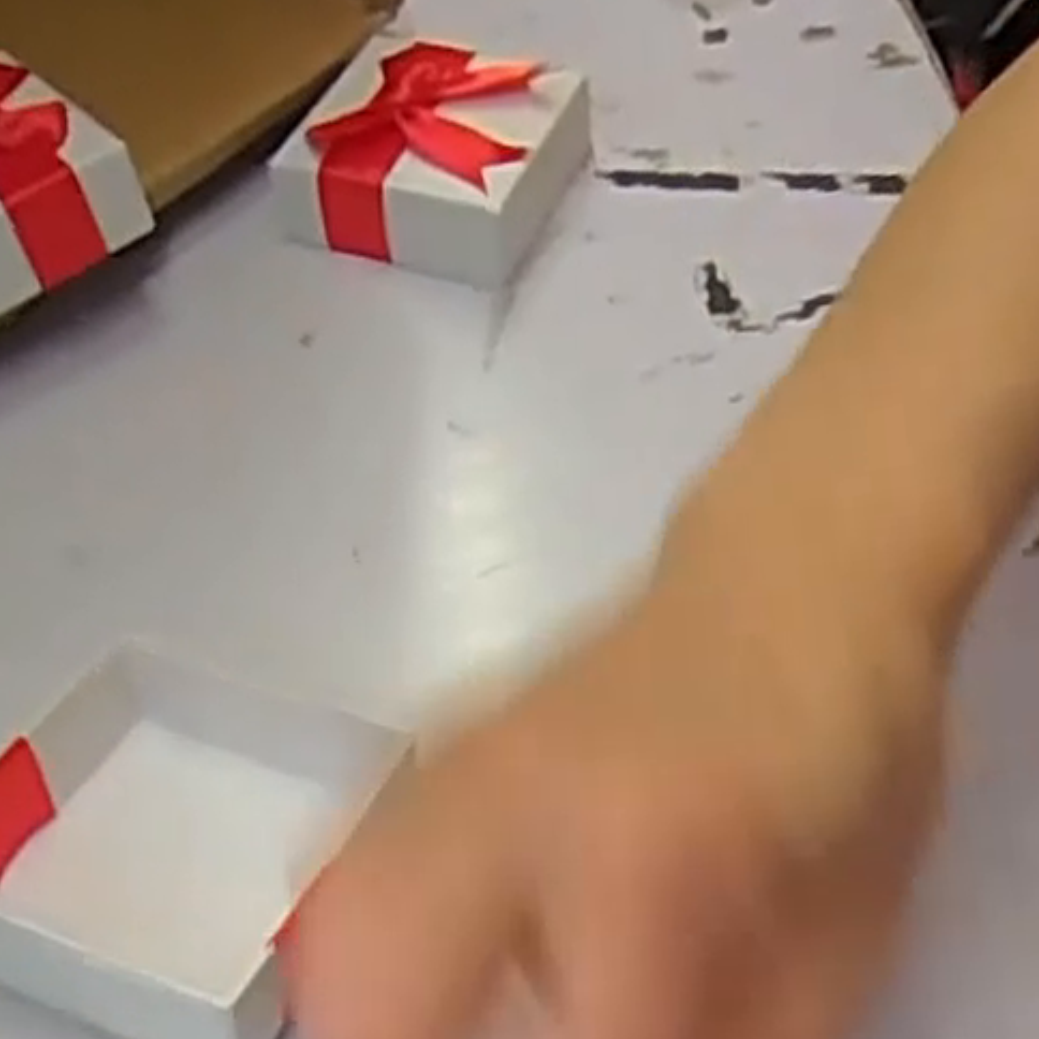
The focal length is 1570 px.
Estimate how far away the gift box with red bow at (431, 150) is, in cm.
45.3
